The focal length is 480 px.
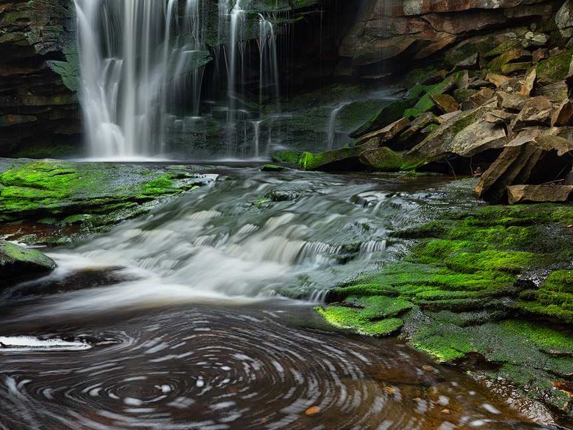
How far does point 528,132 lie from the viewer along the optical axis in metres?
8.07

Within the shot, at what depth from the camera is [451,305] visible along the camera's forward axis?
13.0 ft

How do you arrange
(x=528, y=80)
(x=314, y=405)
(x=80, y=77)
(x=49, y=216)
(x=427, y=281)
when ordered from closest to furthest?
(x=314, y=405) < (x=427, y=281) < (x=49, y=216) < (x=528, y=80) < (x=80, y=77)

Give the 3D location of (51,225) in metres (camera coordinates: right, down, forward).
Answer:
(-3.99, 0.18, 7.62)

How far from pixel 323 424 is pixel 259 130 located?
1371cm

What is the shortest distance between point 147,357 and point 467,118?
27.9ft

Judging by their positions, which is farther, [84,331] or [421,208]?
[421,208]

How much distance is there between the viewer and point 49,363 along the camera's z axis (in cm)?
311

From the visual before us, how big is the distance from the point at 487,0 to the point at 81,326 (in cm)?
1384

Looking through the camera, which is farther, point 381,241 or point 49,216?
point 49,216

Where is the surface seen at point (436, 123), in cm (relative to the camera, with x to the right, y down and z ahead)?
(315, -196, 1080)

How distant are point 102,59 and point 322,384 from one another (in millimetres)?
15209

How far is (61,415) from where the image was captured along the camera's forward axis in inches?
97.5

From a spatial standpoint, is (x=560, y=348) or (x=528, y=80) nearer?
(x=560, y=348)

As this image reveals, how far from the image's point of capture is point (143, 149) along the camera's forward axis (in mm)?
15085

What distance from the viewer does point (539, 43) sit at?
12.7 metres

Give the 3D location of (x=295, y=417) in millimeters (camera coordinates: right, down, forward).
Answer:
(36, 1095, 2578)

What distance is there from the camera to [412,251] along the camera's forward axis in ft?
16.7

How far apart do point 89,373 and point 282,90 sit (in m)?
14.5

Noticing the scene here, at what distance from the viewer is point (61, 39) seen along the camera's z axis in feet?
46.5

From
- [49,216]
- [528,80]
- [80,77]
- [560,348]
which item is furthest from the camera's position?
[80,77]

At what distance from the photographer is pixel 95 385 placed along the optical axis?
283cm

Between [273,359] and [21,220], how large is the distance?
641cm
